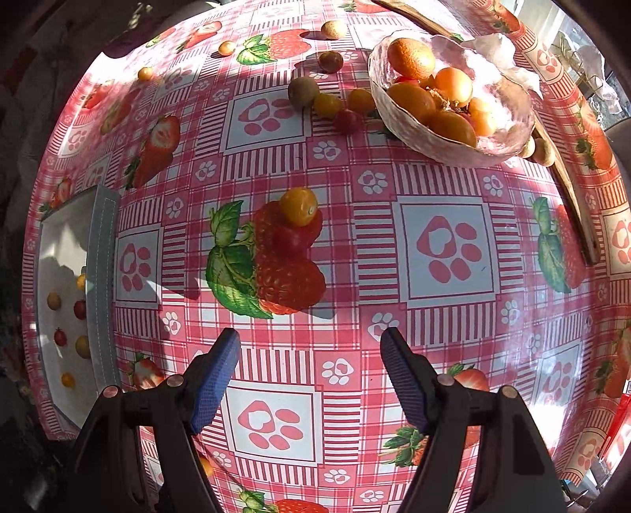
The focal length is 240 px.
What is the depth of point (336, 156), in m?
0.161
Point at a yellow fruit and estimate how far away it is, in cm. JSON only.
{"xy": [450, 125], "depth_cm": 11.7}
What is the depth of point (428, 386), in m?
0.070
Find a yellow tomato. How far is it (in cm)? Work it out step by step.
Position in the image: (299, 203)
Edges: (289, 189), (309, 222)
Size in pixels = sqrt((309 - 289)^2 + (222 - 189)^2) = 39 px
Actual size: about 2.4 cm
Distance = focal length * actual size / size in pixels = 240 * 2.4 / 39 = 14.8 cm
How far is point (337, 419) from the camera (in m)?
0.143
